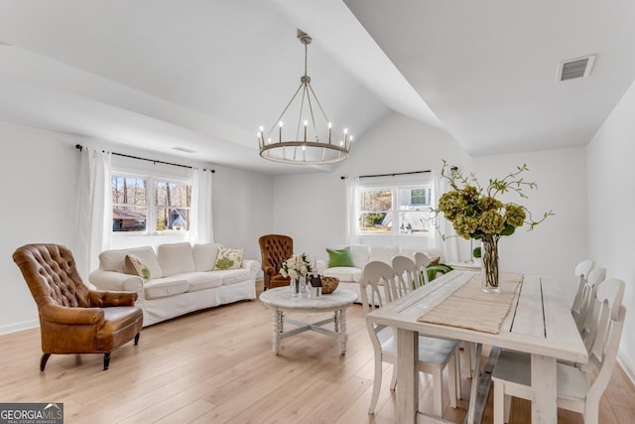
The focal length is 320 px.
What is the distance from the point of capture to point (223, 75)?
3.56 metres

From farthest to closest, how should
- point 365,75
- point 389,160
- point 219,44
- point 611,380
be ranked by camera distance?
point 389,160 > point 365,75 > point 219,44 > point 611,380

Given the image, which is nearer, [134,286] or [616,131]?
[616,131]

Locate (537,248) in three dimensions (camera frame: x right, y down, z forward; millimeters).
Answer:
(3186, 532, 4668)

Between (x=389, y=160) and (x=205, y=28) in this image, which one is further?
(x=389, y=160)

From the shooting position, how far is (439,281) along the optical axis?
255 centimetres

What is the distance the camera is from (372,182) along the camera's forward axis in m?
6.07

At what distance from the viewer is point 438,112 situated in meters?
3.08

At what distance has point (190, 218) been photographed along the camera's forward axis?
5570 millimetres

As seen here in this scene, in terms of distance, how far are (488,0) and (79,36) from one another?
289cm

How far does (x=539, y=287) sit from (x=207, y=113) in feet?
12.3

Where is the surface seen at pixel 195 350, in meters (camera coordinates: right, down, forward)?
(-1.20, 1.36, 3.17)

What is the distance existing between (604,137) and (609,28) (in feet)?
7.21

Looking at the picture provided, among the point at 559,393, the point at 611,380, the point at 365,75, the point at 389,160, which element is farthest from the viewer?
the point at 389,160

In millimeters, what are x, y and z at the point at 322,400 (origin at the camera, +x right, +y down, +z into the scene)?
(38, 1328, 2268)

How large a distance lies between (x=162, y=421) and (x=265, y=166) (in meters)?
4.64

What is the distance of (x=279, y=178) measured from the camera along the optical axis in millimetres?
7258

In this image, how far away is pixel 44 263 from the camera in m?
2.91

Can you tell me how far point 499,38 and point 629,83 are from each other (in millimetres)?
1392

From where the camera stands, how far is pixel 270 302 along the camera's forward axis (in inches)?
121

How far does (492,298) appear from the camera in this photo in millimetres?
1973

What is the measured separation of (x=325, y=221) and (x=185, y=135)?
3.40 m

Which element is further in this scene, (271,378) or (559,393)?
(271,378)
